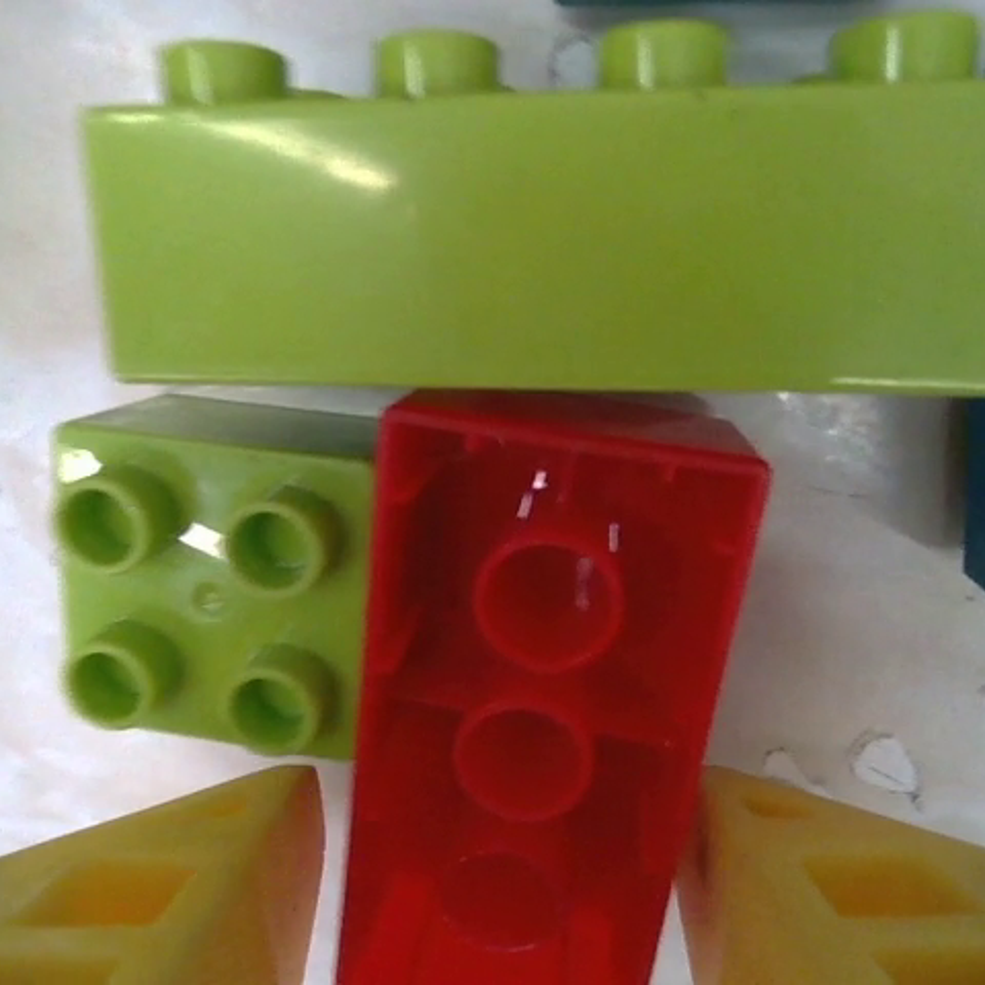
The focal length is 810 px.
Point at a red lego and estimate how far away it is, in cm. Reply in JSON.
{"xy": [563, 538], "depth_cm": 7.1}
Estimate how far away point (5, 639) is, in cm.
10.5
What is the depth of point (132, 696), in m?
0.08
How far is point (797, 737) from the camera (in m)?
0.09
